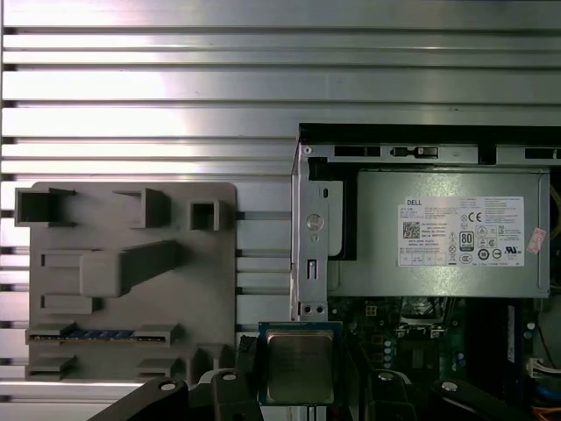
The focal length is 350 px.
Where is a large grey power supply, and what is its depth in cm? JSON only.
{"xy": [425, 210], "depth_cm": 21.0}
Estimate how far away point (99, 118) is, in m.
0.37
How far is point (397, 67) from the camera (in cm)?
37.1
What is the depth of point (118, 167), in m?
0.37
